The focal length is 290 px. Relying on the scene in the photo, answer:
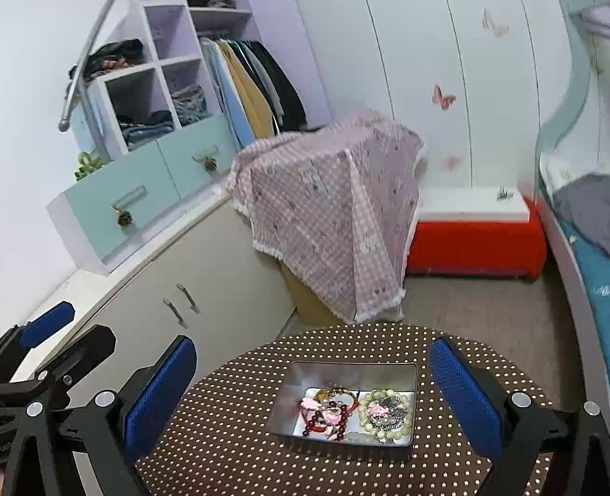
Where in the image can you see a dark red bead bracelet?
(329, 415)

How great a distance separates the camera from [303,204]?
1.02m

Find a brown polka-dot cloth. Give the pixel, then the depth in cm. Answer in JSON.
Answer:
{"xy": [313, 483], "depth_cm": 23.9}

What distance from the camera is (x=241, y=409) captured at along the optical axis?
0.35m

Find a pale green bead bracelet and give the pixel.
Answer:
(384, 415)

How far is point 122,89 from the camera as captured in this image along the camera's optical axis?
81.9cm

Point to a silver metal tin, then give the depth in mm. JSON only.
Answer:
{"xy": [351, 370], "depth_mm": 300}

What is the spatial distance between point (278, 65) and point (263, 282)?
1140mm

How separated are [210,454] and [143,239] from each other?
0.74m

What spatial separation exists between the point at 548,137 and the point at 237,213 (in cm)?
152.7

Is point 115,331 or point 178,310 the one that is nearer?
point 115,331

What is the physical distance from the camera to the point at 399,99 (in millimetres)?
1302

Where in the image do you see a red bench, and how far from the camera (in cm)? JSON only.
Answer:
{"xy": [473, 238], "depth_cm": 118.0}

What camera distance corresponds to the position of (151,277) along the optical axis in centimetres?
77.1

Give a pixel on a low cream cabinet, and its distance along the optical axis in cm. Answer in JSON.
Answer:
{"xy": [199, 290], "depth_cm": 92.9}

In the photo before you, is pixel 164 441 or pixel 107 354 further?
pixel 164 441

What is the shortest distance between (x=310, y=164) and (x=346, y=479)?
2.835 feet

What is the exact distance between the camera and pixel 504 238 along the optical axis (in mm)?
1103

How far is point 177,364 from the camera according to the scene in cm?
9.3

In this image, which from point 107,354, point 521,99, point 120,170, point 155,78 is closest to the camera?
point 107,354

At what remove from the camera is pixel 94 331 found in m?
0.12

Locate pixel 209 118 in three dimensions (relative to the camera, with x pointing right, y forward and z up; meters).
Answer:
(-0.383, 1.043, 0.520)

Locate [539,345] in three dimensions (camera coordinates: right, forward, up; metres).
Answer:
(0.985, 0.877, -0.400)
